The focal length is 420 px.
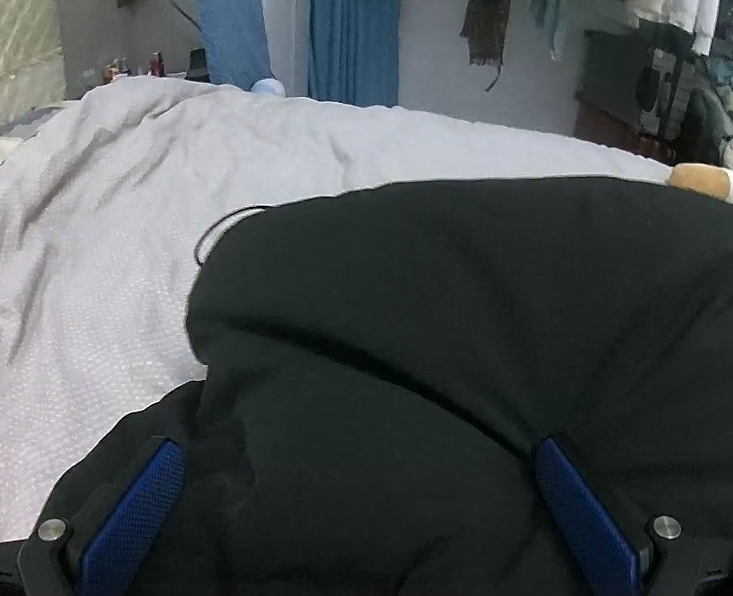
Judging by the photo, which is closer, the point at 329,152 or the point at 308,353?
the point at 308,353

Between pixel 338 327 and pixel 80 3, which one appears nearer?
pixel 338 327

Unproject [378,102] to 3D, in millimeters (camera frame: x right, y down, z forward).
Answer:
(57, -887, 1772)

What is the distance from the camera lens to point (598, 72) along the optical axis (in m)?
1.524

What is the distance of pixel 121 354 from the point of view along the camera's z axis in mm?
234

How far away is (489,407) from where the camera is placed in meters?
0.112

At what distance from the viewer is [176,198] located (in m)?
0.389

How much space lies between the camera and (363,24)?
1.520 metres

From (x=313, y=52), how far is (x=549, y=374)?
72.52 inches

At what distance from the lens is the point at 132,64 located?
0.977 m

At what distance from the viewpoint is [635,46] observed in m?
1.217

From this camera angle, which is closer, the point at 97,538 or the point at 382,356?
the point at 97,538

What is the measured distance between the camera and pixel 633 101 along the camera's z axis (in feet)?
4.346

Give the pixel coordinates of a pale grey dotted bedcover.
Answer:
(48, 281)

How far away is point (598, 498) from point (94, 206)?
18.28 inches

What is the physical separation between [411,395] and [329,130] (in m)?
0.517

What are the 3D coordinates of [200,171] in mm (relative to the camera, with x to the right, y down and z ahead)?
(-187, -145, 437)

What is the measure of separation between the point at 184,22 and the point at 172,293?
1.078m
